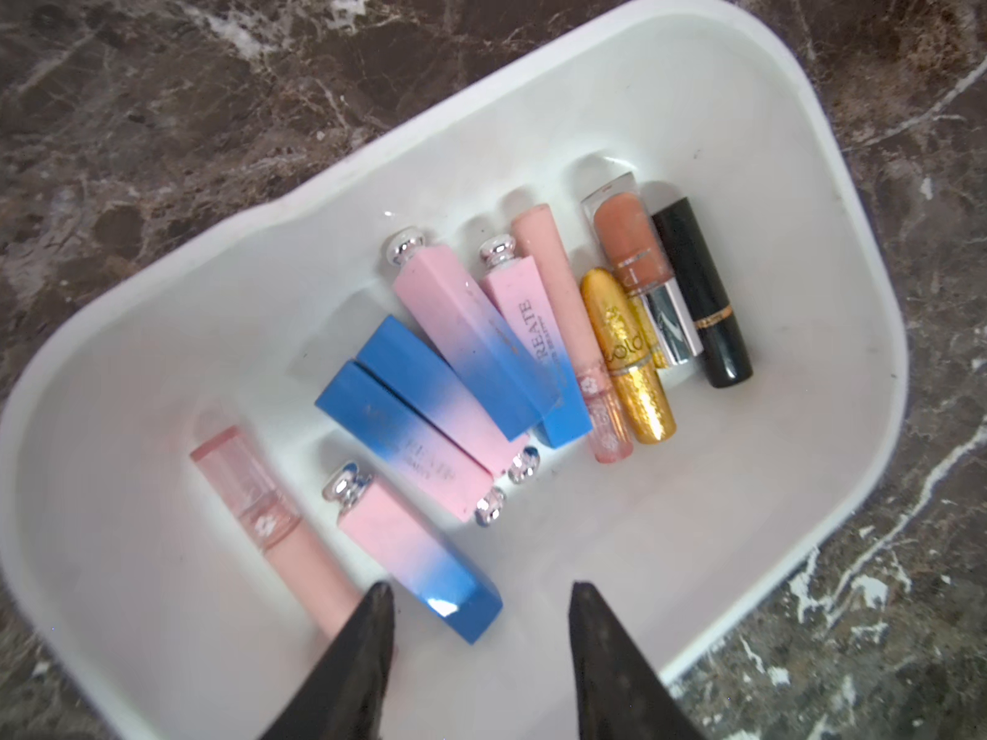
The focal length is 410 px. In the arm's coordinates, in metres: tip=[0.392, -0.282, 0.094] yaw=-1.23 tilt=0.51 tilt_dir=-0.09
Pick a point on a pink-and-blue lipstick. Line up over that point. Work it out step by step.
Pink-and-blue lipstick: at (409, 552)
Spot straight below the gripper: (443, 508)
Offset right in the image ≈ -0.014 m
Offset up in the image ≈ -0.014 m
Image right, in the arm's axes = (cos(yaw), sin(yaw)) = (cos(-1.23), sin(-1.23)) = (0.334, -0.942)
Image up, in the arm's axes = (-sin(yaw), cos(yaw)) = (0.942, 0.334)
Move = offset right * image right + offset up * image up = -0.014 * (0.334, -0.942) + (-0.014) * (0.942, 0.334) = (-0.018, 0.009) m
Goal = tip + move = (0.392, -0.282) + (-0.018, 0.009) = (0.374, -0.273) m
Length of the move = sqrt((-0.018)^2 + 0.009^2) = 0.02012 m
Lined up before moving (within 0.02 m)? 0.02012 >= 0.02, so no
